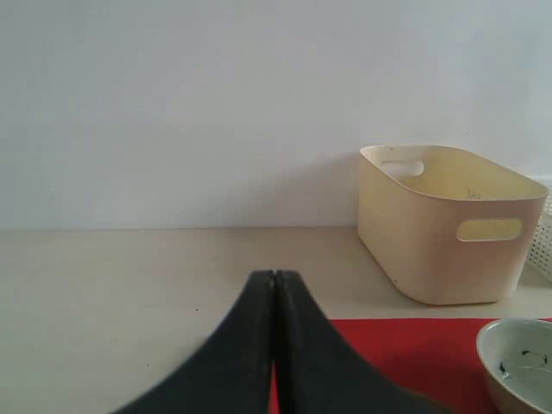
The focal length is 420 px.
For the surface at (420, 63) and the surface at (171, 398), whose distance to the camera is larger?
the surface at (420, 63)
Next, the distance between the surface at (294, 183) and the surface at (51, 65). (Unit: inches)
15 inches
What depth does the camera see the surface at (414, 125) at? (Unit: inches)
26 inches
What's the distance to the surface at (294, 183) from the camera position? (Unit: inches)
27 inches
